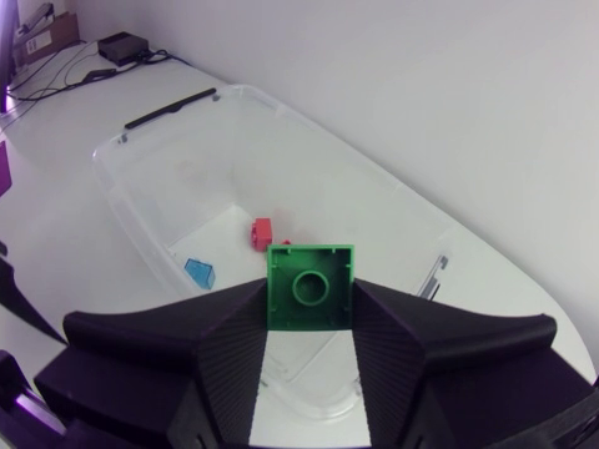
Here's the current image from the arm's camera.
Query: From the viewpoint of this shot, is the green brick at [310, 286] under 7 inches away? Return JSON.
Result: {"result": true}
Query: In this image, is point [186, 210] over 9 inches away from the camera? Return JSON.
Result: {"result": true}
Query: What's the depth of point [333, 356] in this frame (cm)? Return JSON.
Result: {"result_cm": 30.5}
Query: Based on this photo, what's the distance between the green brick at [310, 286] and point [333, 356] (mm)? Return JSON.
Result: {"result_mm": 242}
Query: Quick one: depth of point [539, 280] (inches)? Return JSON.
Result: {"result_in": 16.5}
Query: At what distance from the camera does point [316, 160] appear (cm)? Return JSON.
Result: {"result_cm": 27.2}
